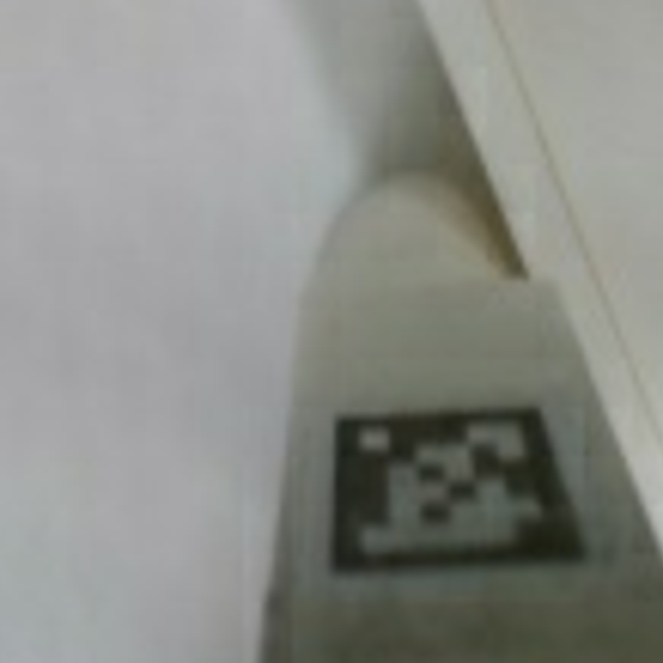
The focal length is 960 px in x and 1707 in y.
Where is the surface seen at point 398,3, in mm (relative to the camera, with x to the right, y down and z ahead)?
(9, -26, 136)

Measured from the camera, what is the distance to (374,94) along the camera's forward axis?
0.453 feet

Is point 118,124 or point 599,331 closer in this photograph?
point 599,331

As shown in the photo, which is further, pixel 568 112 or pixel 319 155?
pixel 319 155

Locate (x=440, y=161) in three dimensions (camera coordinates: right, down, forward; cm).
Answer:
(1.6, -1.4, 13.9)

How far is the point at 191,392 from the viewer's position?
0.145 meters

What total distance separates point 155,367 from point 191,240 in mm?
12

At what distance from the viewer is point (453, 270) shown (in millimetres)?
126

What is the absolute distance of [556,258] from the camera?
0.378ft

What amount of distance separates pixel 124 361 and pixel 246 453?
0.019 m

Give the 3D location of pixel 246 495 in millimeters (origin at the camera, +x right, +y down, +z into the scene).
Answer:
(-13, 14, 148)

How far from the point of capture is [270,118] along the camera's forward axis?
0.139 m

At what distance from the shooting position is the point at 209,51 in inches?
5.40

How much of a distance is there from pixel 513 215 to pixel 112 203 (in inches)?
2.34

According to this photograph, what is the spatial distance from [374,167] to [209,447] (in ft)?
0.113

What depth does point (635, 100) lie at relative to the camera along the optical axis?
11.2cm

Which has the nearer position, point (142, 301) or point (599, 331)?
point (599, 331)

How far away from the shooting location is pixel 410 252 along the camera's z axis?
129 millimetres

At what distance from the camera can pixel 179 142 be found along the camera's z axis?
139 millimetres

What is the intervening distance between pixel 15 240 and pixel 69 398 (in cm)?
1.5

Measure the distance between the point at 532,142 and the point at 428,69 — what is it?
28mm
